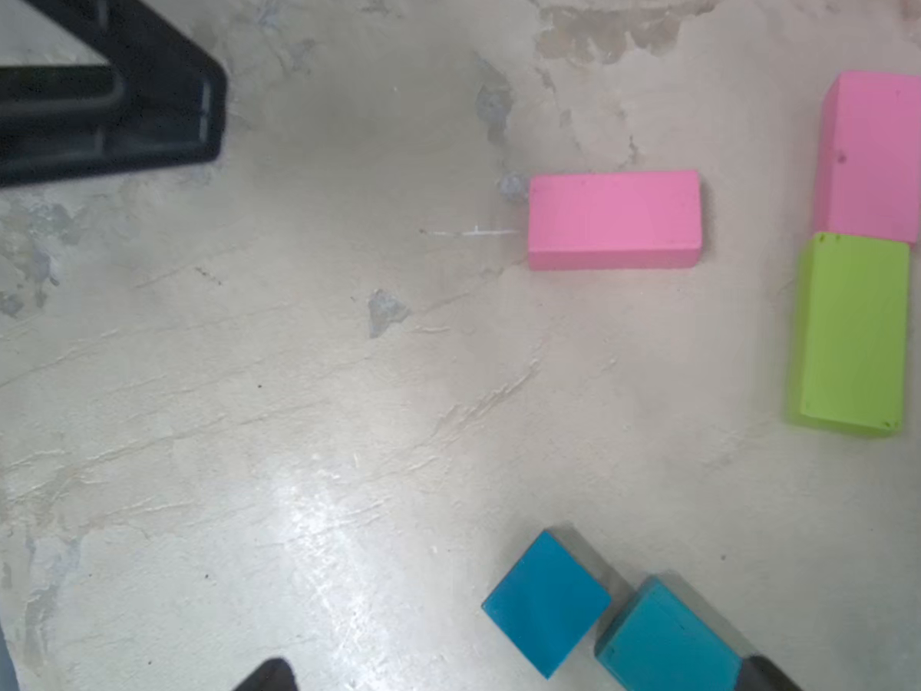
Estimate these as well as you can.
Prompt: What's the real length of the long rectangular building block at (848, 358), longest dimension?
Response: Probably 2.4 inches.

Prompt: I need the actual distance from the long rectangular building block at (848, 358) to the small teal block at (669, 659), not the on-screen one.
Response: It comes to 4.1 inches.

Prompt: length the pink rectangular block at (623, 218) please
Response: My estimate is 2.4 inches.

